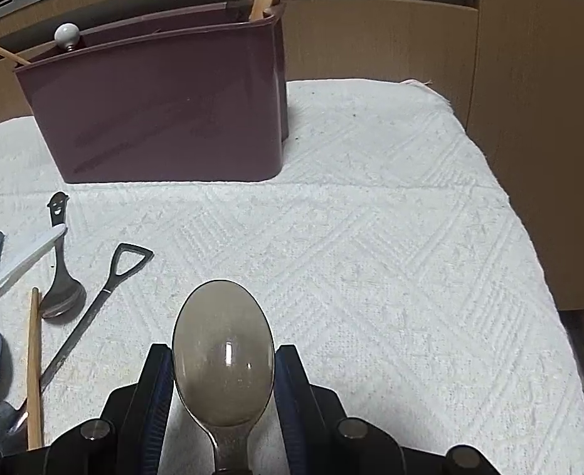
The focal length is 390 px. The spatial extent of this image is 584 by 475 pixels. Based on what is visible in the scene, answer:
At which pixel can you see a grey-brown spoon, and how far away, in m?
(224, 351), 0.115 m

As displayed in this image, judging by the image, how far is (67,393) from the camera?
138 millimetres

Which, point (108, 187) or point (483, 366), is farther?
point (108, 187)

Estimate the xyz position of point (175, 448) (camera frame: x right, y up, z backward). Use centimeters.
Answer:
(-4.1, -7.9, -12.5)

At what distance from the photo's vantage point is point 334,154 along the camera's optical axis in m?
0.271

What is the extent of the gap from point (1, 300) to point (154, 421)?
166mm

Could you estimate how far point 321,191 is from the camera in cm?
23.8

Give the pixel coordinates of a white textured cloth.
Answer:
[413,271]

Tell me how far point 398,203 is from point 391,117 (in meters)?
0.123

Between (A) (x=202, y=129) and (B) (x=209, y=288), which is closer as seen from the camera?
(B) (x=209, y=288)

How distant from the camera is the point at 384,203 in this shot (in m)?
0.226

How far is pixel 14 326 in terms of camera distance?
0.163 metres

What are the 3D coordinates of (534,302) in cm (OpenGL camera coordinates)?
(12.5, -3.0, -16.6)

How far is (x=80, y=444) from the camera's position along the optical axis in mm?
63

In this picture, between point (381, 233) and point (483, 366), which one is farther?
point (381, 233)

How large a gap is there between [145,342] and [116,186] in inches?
5.60

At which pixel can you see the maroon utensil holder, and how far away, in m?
(161, 113), 0.218 m

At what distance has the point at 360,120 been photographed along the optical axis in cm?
31.0

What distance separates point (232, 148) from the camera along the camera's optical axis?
23.3cm

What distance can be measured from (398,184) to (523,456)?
17.4 cm
